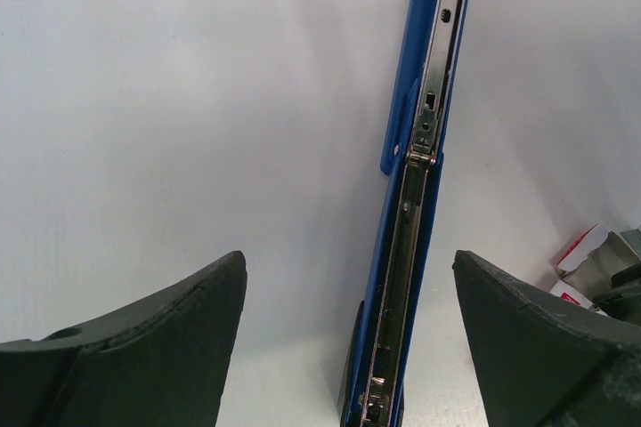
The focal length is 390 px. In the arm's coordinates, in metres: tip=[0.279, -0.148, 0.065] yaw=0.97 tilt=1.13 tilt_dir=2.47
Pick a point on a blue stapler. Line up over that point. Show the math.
Blue stapler: at (372, 405)
Spot straight below the gripper: (335, 274)
Error right in the picture ≈ 0.015 m
Error up in the picture ≈ -0.060 m
Picture right, in the arm's axes = (cos(yaw), sin(yaw)) = (cos(0.97), sin(0.97)) = (0.565, 0.825)
Picture up, in the arm's axes = (-sin(yaw), cos(yaw)) = (-0.825, 0.565)
Move = error right · picture right + error up · picture up = 0.015 · (0.565, 0.825) + (-0.060) · (-0.825, 0.565) = (0.058, -0.022) m
Goal = tip + move = (0.279, -0.148) + (0.058, -0.022) = (0.337, -0.170) m
Distance to move = √(0.058² + (-0.022)²) = 0.062 m
Lined up already (within 0.02 m)? 0.062 ≥ 0.02, so no
